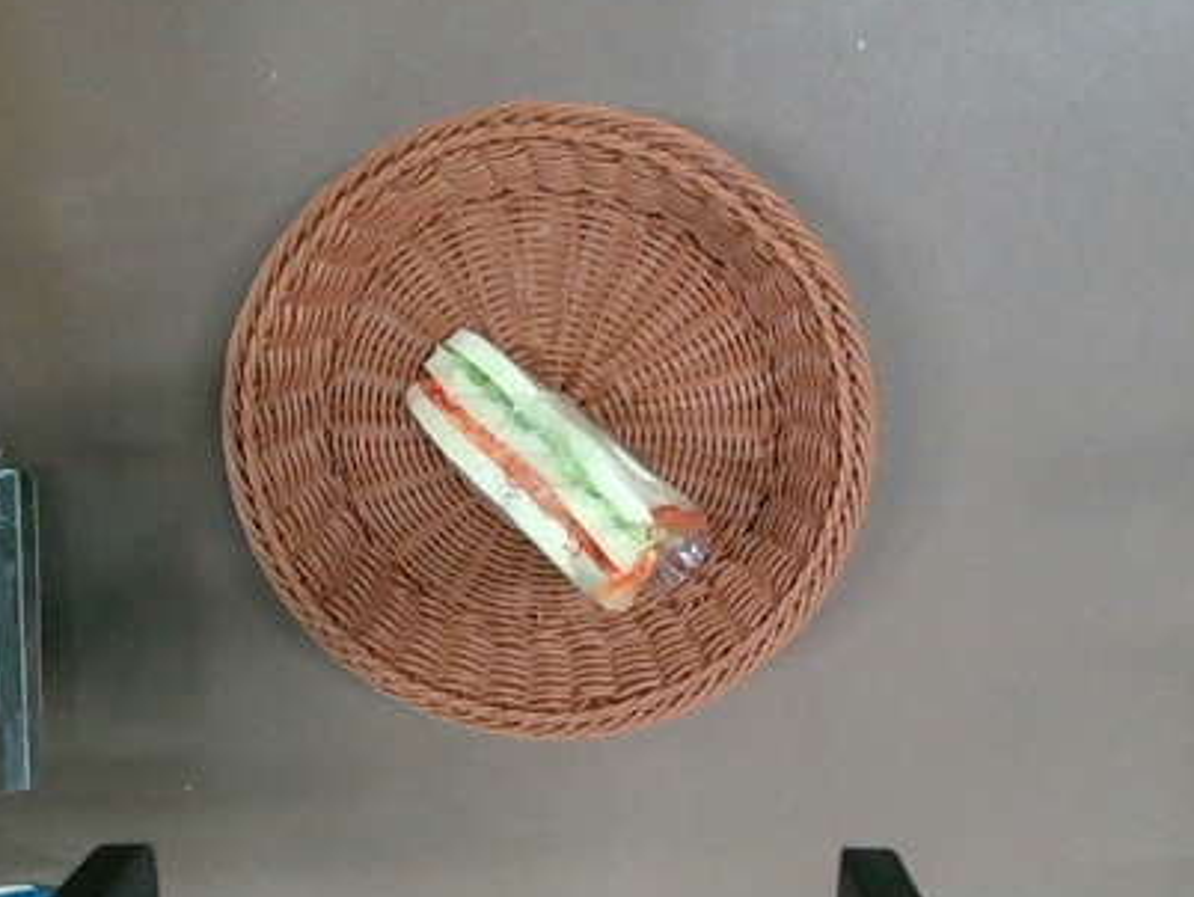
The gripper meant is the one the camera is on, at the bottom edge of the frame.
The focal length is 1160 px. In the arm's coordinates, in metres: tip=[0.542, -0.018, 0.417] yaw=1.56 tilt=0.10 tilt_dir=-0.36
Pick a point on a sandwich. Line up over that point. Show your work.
Sandwich: at (559, 473)
Where the gripper would land: (589, 389)
Error right in the picture: about -0.011 m
Error up in the picture: about -0.022 m
Picture right, in the arm's axes = (cos(yaw), sin(yaw)) = (cos(1.56), sin(1.56)) = (0.011, 1.000)
Picture up, in the arm's axes = (-sin(yaw), cos(yaw)) = (-1.000, 0.011)
Move = error right * picture right + error up * picture up = -0.011 * (0.011, 1.000) + (-0.022) * (-1.000, 0.011) = (0.022, -0.011) m
New position = tip + move = (0.542, -0.018) + (0.022, -0.011) = (0.564, -0.029) m
Distance to move = sqrt(0.022^2 + (-0.011)^2) = 0.025 m
Lined up already (within 0.02 m)? 0.025 >= 0.02, so no
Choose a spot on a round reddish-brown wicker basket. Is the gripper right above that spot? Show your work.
Round reddish-brown wicker basket: at (316, 331)
Where the gripper would land: (589, 389)
Error right in the picture: about -0.127 m
Error up in the picture: about 0.032 m
Picture right, in the arm's axes = (cos(yaw), sin(yaw)) = (cos(1.56), sin(1.56)) = (0.011, 1.000)
Picture up, in the arm's axes = (-sin(yaw), cos(yaw)) = (-1.000, 0.011)
Move = error right * picture right + error up * picture up = -0.127 * (0.011, 1.000) + 0.032 * (-1.000, 0.011) = (-0.033, -0.127) m
New position = tip + move = (0.542, -0.018) + (-0.033, -0.127) = (0.509, -0.145) m
Distance to move = sqrt((-0.033)^2 + (-0.127)^2) = 0.131 m
Lined up (within 0.02 m)? 0.131 >= 0.02, so no
